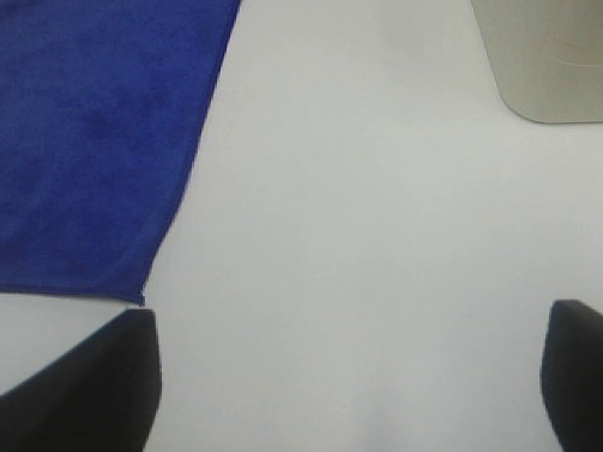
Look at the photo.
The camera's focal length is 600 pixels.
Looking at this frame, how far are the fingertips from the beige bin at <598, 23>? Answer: Close to 25.3cm.
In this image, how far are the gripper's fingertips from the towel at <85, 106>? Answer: Approximately 34.3cm.
